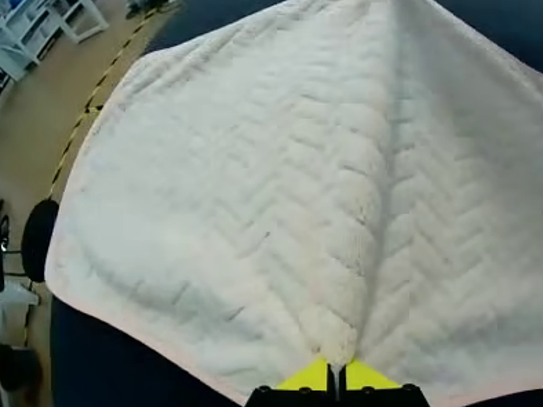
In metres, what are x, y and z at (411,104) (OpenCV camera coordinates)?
(0.118, -0.092, 0.227)

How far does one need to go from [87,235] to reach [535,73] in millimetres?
515

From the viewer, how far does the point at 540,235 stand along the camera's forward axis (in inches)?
6.36

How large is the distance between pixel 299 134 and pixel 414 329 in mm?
175

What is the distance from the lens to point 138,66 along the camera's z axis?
0.34m

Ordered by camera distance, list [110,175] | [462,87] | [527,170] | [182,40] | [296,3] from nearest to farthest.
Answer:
[527,170]
[462,87]
[110,175]
[296,3]
[182,40]

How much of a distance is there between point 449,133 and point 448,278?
125 millimetres

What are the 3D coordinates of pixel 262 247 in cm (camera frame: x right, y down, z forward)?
(-0.7, 3.2, 21.4)

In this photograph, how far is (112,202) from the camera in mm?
268

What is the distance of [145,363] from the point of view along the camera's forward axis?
0.682 feet

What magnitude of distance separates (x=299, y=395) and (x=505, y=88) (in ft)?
1.05

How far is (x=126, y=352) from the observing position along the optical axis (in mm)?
215

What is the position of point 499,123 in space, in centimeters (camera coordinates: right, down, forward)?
(20.1, -8.4, 20.2)

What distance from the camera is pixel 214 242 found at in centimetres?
22.7

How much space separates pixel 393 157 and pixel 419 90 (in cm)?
8.3

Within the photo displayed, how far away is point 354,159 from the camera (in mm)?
215

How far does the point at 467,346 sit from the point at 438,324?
0.095ft

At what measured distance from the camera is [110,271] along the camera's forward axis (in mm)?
241

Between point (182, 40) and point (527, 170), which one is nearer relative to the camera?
point (527, 170)

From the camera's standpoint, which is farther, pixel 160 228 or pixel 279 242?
pixel 160 228

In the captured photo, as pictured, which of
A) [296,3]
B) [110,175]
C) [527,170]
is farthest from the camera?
[296,3]

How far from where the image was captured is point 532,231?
0.17 meters

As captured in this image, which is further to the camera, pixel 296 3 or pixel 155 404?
pixel 296 3
